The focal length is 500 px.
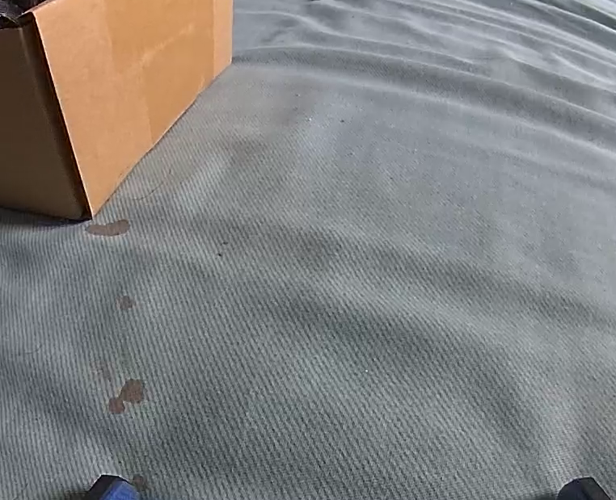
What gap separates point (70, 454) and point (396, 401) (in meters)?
0.083

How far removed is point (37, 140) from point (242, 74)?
0.126 m

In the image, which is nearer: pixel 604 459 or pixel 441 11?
pixel 604 459

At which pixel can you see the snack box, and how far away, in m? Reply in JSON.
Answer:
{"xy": [41, 60], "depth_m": 0.116}

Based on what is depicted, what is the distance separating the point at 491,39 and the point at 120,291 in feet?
0.959

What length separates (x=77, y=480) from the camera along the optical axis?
0.333 ft

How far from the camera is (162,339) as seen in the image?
130 millimetres

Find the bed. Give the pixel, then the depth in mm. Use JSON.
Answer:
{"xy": [510, 132], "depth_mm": 210}

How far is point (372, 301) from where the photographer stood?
13.8 cm

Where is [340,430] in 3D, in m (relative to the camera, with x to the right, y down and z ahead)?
(0.007, 0.042, 0.110)

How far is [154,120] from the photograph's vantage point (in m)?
0.189

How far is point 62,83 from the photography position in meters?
0.127

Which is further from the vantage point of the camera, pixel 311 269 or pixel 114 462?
pixel 311 269

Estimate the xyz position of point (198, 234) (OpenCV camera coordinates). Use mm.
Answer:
(-35, -6, 158)

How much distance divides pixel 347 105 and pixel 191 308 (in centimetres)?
12.5

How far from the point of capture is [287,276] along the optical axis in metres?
0.145

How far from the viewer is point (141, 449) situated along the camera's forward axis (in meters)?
0.107

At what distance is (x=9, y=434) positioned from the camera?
0.361 ft

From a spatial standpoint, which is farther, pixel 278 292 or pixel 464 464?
pixel 278 292
